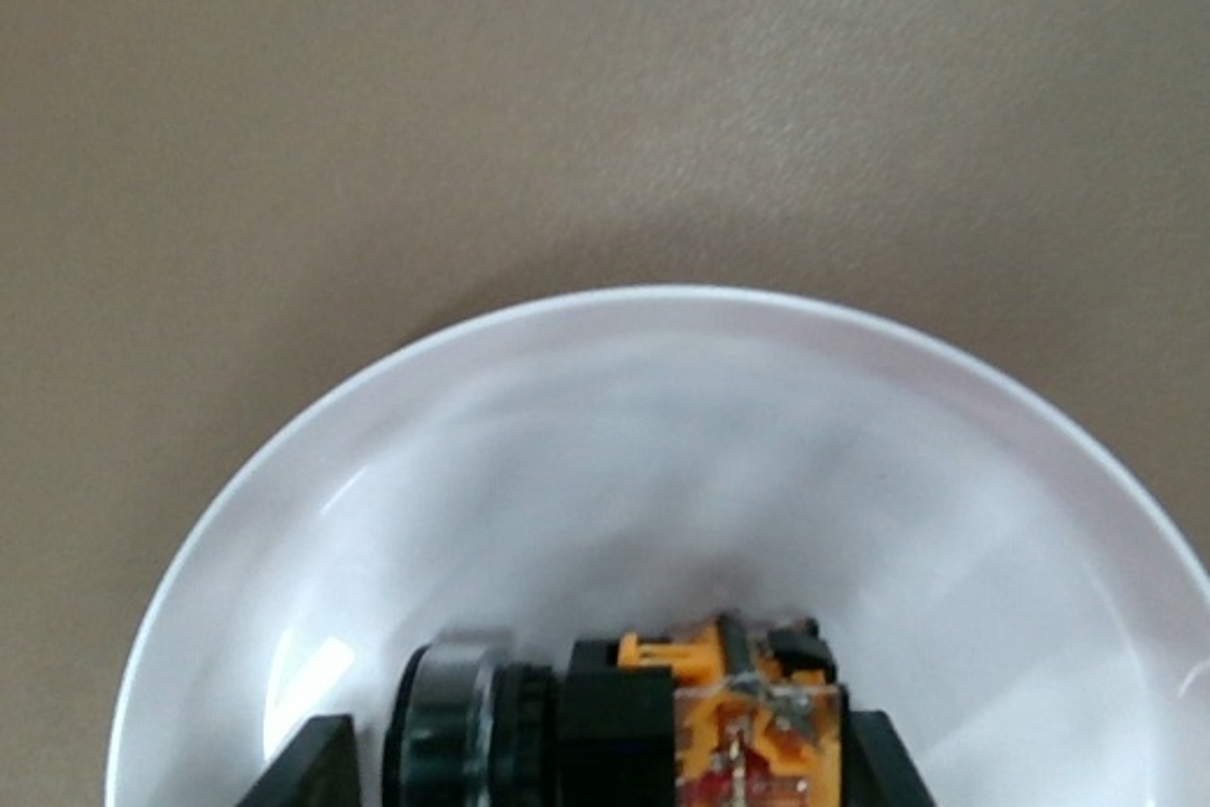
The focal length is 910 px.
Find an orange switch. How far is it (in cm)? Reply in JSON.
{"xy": [663, 777], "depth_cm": 13.2}
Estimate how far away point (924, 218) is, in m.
0.148
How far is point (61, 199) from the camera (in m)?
0.153
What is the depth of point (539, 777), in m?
0.135
